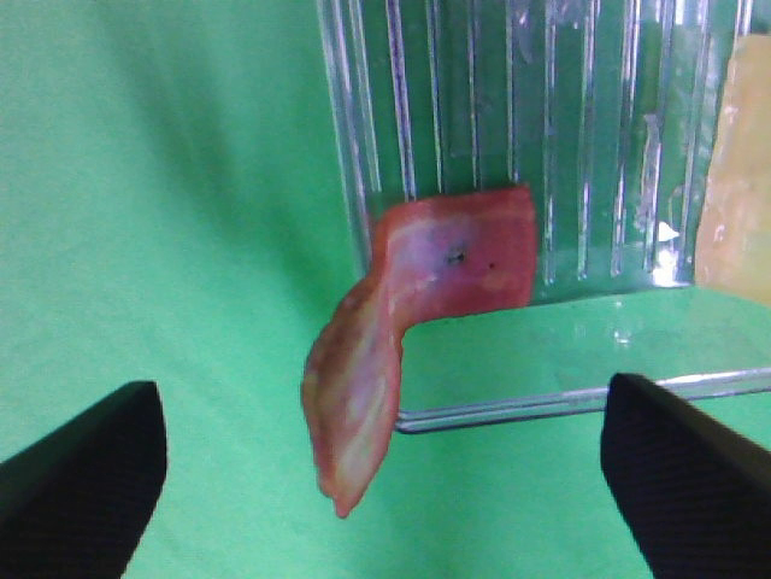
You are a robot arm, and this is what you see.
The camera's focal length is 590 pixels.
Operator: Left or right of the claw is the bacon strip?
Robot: The bacon strip? right.
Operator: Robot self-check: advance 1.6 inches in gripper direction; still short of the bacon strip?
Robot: yes
